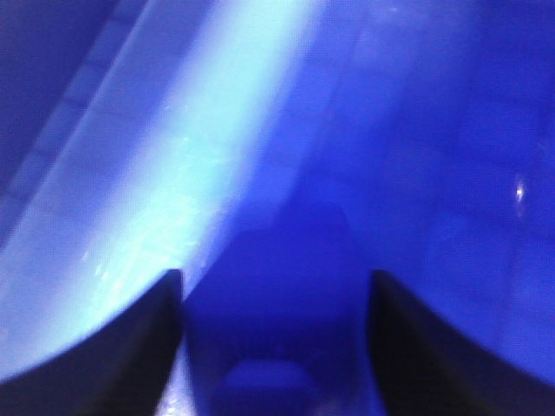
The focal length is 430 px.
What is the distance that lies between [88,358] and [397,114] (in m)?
0.175

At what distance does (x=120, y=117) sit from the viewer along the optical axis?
23.6 centimetres

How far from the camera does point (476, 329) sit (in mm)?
169

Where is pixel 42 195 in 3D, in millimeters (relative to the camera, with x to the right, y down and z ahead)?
(-124, 0, 226)

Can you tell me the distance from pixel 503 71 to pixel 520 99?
0.017 m

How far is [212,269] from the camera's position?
19.6 centimetres

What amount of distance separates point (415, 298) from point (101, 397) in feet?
0.225

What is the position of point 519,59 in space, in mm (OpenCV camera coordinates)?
(116, -65, 206)

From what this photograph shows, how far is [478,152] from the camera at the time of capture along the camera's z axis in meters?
0.194

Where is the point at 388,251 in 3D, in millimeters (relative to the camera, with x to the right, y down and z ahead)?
(48, 25, 185)

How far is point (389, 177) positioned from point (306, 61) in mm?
78

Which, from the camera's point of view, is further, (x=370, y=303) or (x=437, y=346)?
(x=370, y=303)

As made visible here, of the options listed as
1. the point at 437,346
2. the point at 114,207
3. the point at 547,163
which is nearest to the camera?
the point at 437,346

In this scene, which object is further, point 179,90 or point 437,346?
point 179,90

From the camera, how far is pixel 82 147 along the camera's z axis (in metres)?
0.233

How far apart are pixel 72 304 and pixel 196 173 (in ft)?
0.276

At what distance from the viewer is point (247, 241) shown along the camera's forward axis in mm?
196

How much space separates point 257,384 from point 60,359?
0.132 ft

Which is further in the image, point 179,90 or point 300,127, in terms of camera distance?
point 179,90

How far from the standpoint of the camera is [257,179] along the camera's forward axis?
20.8cm

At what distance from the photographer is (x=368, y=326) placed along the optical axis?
10.9 cm

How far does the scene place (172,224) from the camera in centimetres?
20.8

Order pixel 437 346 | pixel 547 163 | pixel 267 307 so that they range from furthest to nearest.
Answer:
pixel 547 163 > pixel 267 307 > pixel 437 346
